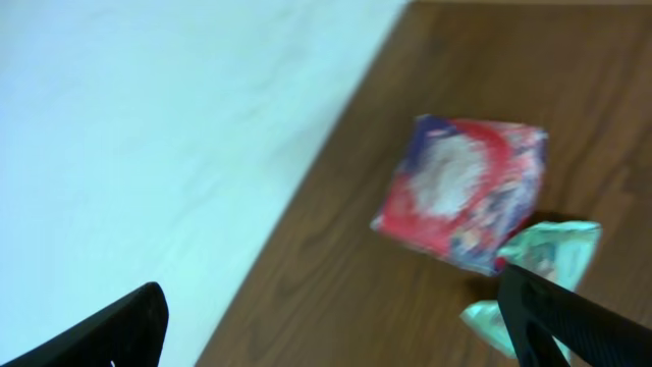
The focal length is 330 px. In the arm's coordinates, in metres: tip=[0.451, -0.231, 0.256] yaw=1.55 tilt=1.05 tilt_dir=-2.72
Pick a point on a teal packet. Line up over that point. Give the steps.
Teal packet: at (551, 249)
Spot straight below the gripper: (509, 334)
Gap right in the picture ≈ 0.051 m
Gap up in the picture ≈ 0.060 m
Picture right, in the arm's axes = (cos(yaw), sin(yaw)) = (cos(1.55), sin(1.55)) = (0.021, 1.000)
Picture up, in the arm's axes = (-sin(yaw), cos(yaw)) = (-1.000, 0.021)
Move = gap right × picture right + gap up × picture up = 0.051 × (0.021, 1.000) + 0.060 × (-1.000, 0.021) = (-0.059, 0.052) m
New position = tip + move = (0.451, -0.231) + (-0.059, 0.052) = (0.392, -0.179) m
Length of the move = √((-0.059)² + 0.052²) = 0.079 m
Lined up already (within 0.02 m)? 0.079 ≥ 0.02, so no
